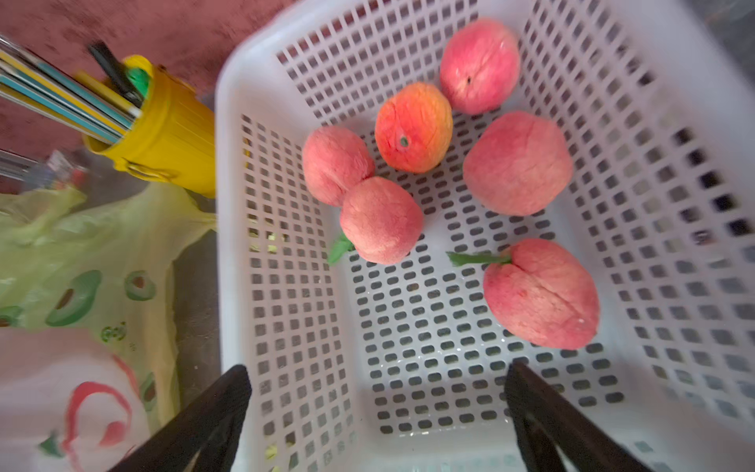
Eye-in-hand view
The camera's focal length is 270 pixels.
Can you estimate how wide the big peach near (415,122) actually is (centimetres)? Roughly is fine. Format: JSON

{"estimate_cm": 6}

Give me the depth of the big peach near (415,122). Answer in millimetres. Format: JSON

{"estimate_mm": 198}

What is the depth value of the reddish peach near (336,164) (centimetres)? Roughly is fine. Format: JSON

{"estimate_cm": 22}

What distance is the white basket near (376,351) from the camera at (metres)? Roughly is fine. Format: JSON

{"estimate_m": 0.23}

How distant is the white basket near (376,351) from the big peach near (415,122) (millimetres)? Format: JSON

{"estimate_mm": 178}

